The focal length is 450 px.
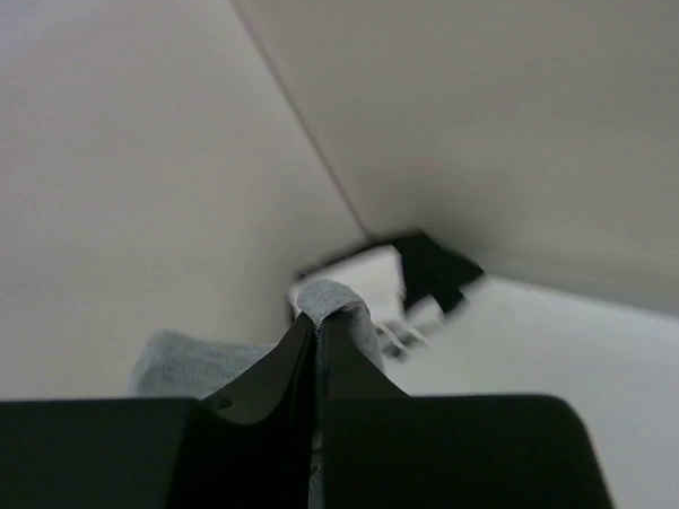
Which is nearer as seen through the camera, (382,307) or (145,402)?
(145,402)

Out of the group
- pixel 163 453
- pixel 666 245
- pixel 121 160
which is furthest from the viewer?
pixel 121 160

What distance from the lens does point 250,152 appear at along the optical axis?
0.73 meters

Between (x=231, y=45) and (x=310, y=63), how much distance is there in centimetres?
13.2

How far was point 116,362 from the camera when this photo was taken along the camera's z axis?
641 millimetres

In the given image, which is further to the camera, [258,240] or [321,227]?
[321,227]

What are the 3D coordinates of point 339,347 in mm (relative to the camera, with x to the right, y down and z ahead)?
(0, 22, 107)

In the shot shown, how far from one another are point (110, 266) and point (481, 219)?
52.9 cm

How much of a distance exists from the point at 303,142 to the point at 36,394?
55.5 cm

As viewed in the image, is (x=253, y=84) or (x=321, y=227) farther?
(x=321, y=227)

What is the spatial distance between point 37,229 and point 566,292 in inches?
27.95

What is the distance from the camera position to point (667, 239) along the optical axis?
0.46 m

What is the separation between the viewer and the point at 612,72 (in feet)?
1.27

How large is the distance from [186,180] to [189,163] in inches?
1.01

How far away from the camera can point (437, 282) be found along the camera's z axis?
714mm

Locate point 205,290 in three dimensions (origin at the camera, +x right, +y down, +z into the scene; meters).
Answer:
(-0.216, 0.058, 0.713)

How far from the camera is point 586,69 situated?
400 mm

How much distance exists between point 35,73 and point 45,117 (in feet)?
0.17

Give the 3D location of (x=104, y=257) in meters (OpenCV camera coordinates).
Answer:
(-0.327, 0.005, 0.611)

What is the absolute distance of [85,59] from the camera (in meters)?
0.56

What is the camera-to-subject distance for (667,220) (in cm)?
44.6

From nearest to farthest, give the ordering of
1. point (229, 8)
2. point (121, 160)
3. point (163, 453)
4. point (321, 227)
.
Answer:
1. point (163, 453)
2. point (121, 160)
3. point (229, 8)
4. point (321, 227)

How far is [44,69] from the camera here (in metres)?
0.53
